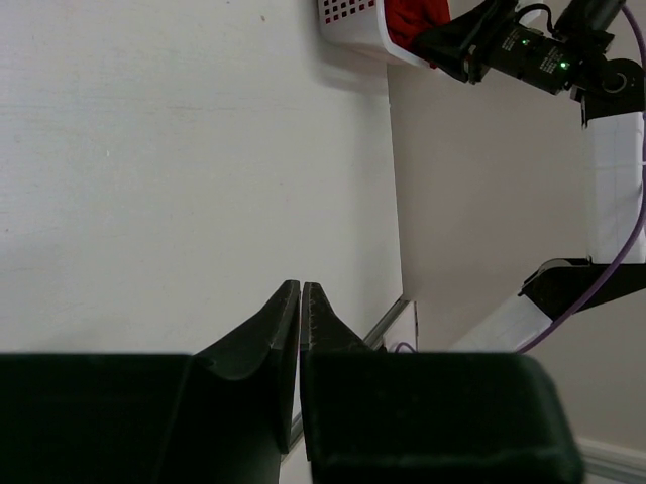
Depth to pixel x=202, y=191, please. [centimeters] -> Roughly 36.3 cm.
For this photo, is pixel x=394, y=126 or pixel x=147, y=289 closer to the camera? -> Pixel x=147, y=289.
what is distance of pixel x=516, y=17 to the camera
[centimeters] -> Roughly 53.6 cm.
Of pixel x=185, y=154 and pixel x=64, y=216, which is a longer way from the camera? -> Pixel x=185, y=154.
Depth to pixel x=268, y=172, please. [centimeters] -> Roughly 44.8 cm.
